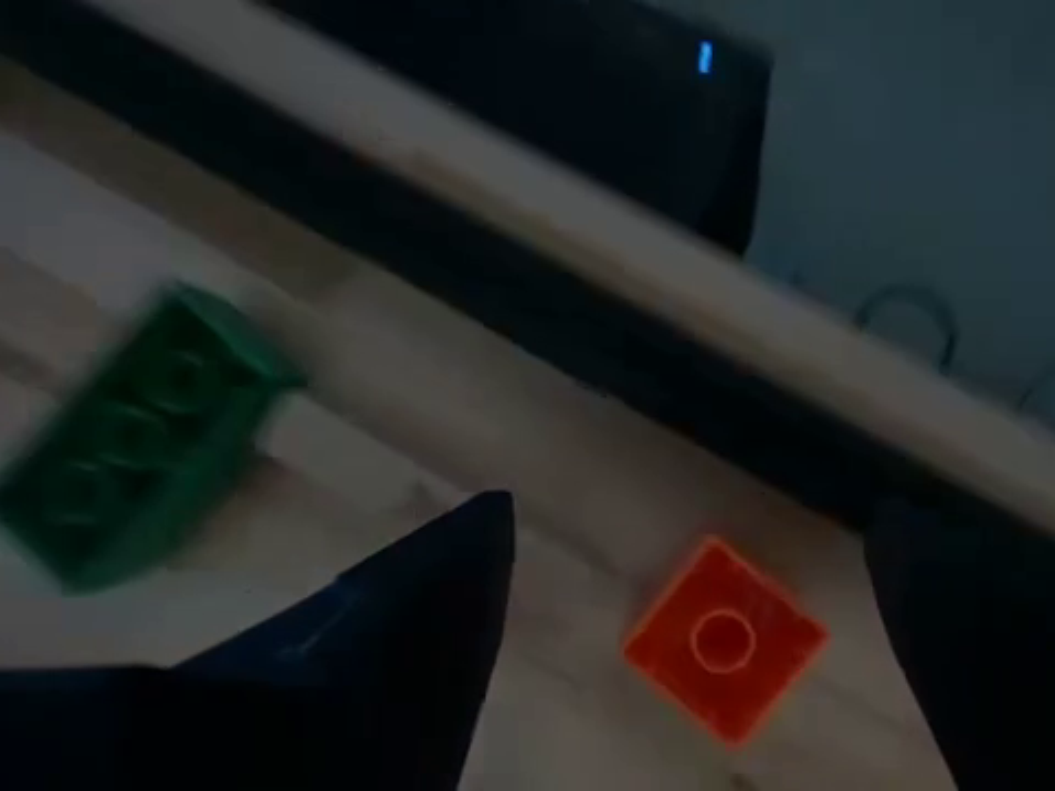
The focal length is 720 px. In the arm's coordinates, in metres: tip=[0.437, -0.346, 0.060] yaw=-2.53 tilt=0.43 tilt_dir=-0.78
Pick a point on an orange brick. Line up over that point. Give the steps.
Orange brick: at (724, 640)
Spot straight below the gripper: (696, 495)
Error right in the picture: about 0.006 m
Error up in the picture: about -0.028 m
Picture right, in the arm's axes = (cos(yaw), sin(yaw)) = (cos(-2.53), sin(-2.53)) = (-0.819, -0.574)
Picture up, in the arm's axes = (-sin(yaw), cos(yaw)) = (0.574, -0.819)
Move = error right * picture right + error up * picture up = 0.006 * (-0.819, -0.574) + (-0.028) * (0.574, -0.819) = (-0.021, 0.019) m
New position = tip + move = (0.437, -0.346) + (-0.021, 0.019) = (0.416, -0.327) m
Distance to move = sqrt((-0.021)^2 + 0.019^2) = 0.028 m
Lined up before the move (within 0.02 m)? 0.028 >= 0.02, so no
